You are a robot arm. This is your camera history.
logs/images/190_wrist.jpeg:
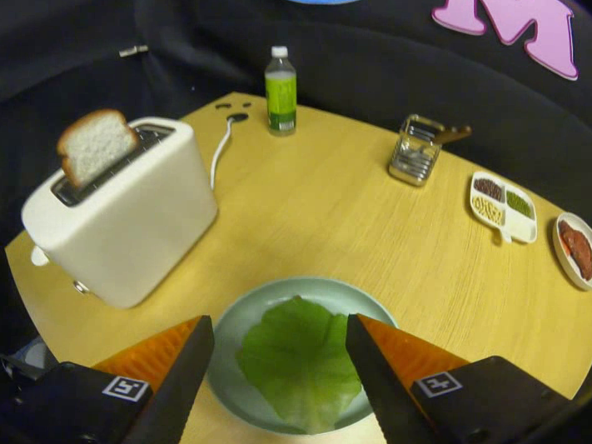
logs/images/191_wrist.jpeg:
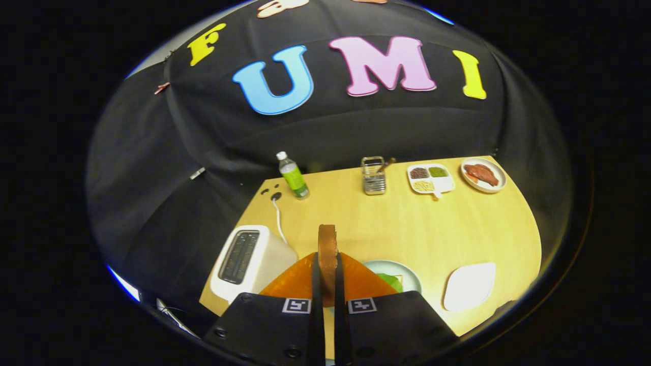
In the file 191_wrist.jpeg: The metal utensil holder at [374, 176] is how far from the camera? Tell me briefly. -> Its depth is about 21 inches.
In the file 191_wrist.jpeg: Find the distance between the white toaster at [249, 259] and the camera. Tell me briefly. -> The camera is 10 inches from the white toaster at [249, 259].
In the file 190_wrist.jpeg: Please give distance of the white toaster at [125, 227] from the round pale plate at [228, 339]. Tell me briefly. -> 7 inches or so.
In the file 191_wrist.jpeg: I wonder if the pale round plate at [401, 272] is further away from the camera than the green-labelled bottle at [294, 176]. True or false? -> false
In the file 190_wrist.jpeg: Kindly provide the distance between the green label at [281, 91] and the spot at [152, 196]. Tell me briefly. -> roughly 14 inches
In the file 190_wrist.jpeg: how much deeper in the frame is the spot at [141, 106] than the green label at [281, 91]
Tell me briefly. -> 14 inches.
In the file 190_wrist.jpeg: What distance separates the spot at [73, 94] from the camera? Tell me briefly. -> About 23 inches.
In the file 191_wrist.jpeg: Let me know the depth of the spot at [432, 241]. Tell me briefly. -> Close to 14 inches.
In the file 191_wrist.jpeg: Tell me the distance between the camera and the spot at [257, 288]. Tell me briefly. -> Roughly 9 inches.
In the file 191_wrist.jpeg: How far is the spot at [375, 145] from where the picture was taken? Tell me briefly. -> 26 inches or so.
